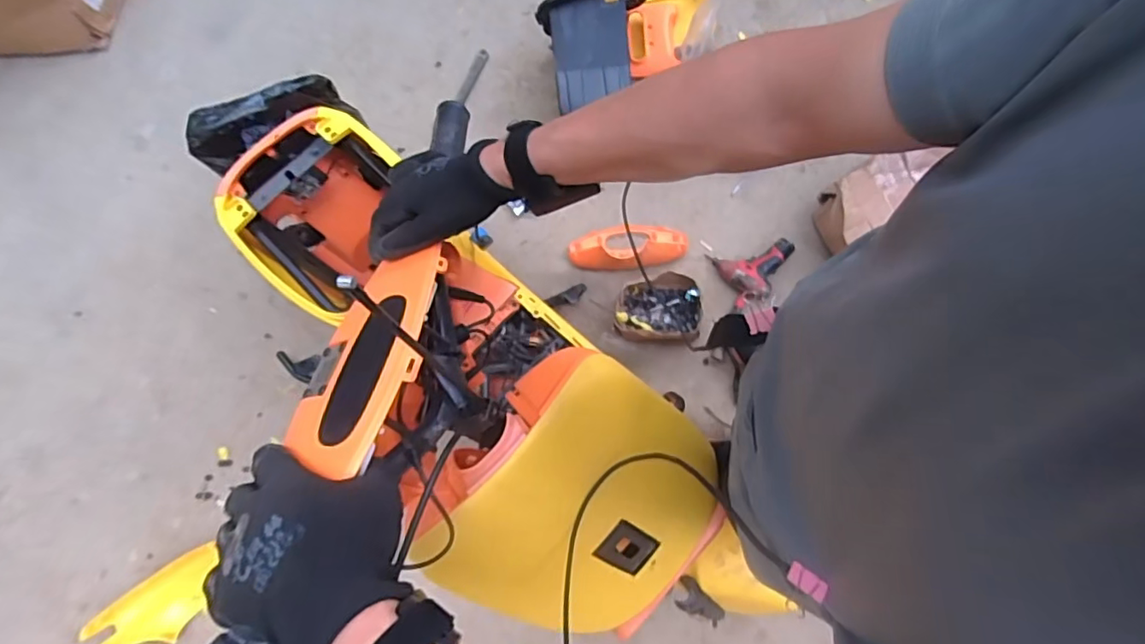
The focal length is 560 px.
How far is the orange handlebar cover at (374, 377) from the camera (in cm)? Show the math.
Endpoints: (439, 245), (317, 474)
Physical span ≈ 20.1 cm
Span in pixels = √((439 - 317)² + (474 - 245)²) = 259 px
Depth = focal length · physical span / span in pixels = 560 · 20.1 / 259 = 43.5 cm
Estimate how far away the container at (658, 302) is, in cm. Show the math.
Endpoints: (614, 309), (702, 309)
Physical span ≈ 22.4 cm
Span in pixels = 702 - 614 = 88 px
Depth = focal length · physical span / span in pixels = 560 · 22.4 / 88 = 142.5 cm
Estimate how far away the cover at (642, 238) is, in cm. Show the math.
Endpoints: (567, 249), (689, 245)
Physical span ≈ 31.4 cm
Span in pixels = √((689 - 567)² + (249 - 245)²) = 122 px
Depth = focal length · physical span / span in pixels = 560 · 31.4 / 122 = 144.1 cm
